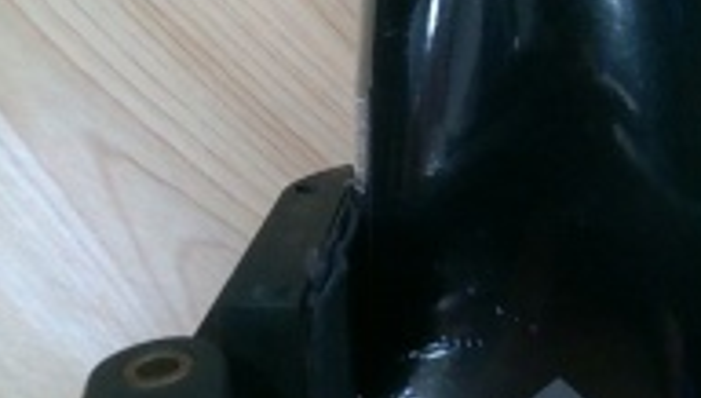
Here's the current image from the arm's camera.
Could you estimate how far the glossy black tube at (549, 111) is from the camera?
=> approximately 75 millimetres
Next: the surface at (96, 41) or the surface at (582, 56), which is closer to the camera?
=> the surface at (582, 56)
what is distance of the surface at (677, 261) to the camera
=> approximately 76 millimetres
How distant is the glossy black tube at (549, 111) from the surface at (323, 359)?
=> approximately 32 millimetres
